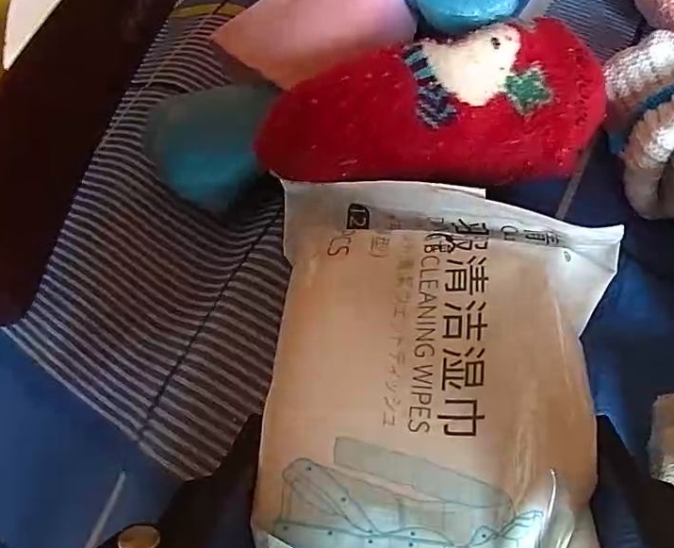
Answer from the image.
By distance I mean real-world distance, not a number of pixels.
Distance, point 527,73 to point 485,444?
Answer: 9.3 cm
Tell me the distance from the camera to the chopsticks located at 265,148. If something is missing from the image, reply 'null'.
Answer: null
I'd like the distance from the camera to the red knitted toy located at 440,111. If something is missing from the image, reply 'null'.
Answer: 13.6 cm
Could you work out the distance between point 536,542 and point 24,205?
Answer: 16.9 cm
